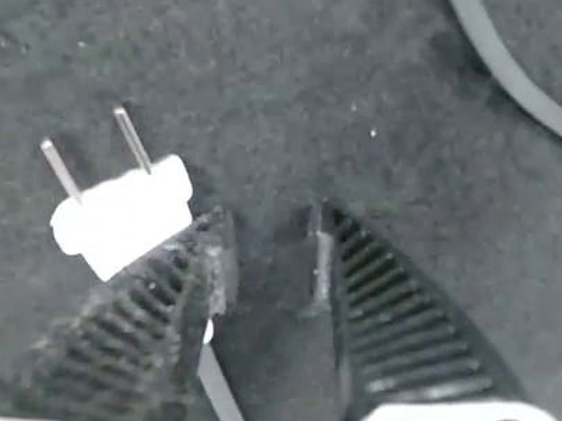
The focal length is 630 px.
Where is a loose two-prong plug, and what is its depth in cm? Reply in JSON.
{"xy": [118, 213], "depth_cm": 11.5}
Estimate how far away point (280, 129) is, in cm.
11.5
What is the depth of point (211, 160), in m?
0.114
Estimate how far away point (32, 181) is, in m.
0.109
